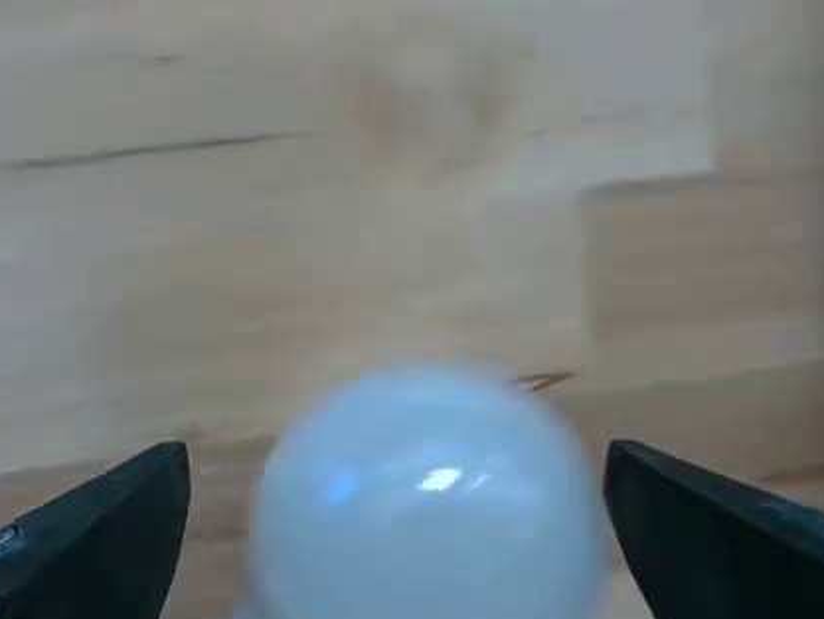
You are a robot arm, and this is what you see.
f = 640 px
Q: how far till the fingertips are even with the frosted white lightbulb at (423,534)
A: It's 1.5 cm.
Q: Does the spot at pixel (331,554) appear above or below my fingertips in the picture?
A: In the picture, the spot at pixel (331,554) is below the fingertips.
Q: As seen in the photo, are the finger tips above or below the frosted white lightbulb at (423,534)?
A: In the photo, the finger tips are above the frosted white lightbulb at (423,534).
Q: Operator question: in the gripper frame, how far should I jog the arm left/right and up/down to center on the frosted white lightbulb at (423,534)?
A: It's 0.7 cm right and 2.4 cm down in the gripper's frame.
